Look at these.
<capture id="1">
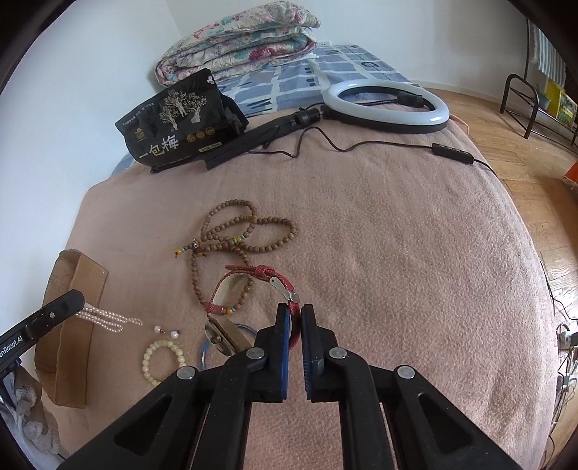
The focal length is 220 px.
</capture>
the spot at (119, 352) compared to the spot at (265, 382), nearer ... the spot at (265, 382)
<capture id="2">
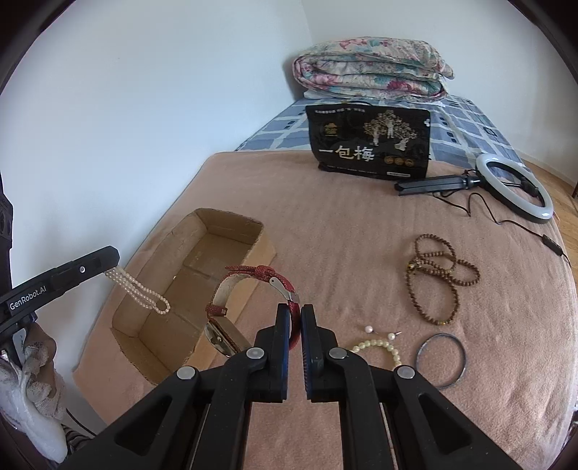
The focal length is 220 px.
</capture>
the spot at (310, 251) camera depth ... 13.4 in
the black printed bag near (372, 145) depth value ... 14.3 in
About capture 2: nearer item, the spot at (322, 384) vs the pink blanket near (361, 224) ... the spot at (322, 384)
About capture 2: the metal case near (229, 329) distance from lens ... 5.1 in
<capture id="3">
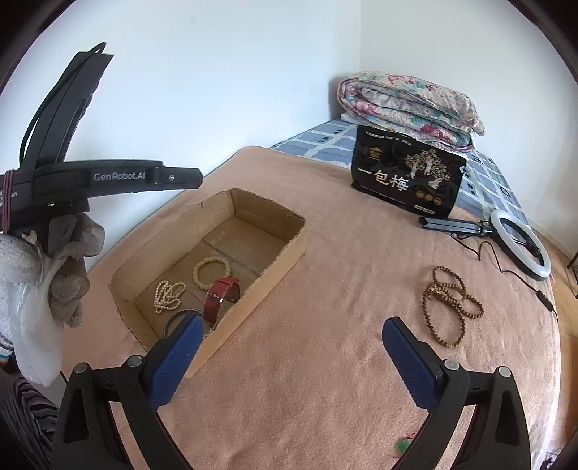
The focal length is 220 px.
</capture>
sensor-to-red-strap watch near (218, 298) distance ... 8.9 in
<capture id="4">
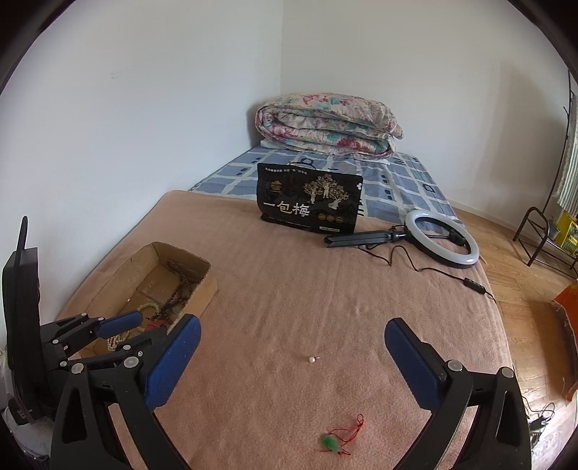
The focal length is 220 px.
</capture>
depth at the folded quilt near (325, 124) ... 38.5 in
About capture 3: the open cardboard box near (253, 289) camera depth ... 9.5 in
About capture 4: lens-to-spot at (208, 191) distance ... 28.4 in
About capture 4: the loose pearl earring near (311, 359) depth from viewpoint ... 11.6 in
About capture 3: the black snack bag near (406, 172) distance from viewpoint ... 15.3 in
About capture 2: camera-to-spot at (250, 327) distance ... 11.1 in
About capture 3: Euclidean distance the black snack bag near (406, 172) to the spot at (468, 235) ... 7.9 in
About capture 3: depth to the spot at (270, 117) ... 26.1 in
